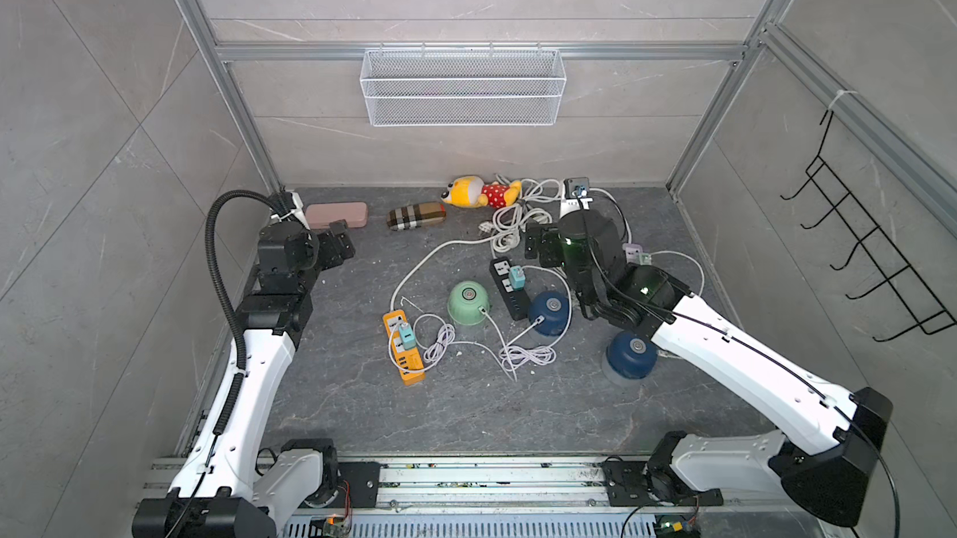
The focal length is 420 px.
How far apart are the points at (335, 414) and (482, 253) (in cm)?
50.1
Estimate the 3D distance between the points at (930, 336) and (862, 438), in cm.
36.2
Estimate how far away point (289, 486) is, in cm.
54.1
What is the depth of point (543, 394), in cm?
85.9
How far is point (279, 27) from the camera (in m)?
0.908
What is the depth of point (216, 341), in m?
0.984
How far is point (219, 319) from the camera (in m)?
1.003
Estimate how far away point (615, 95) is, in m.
1.029
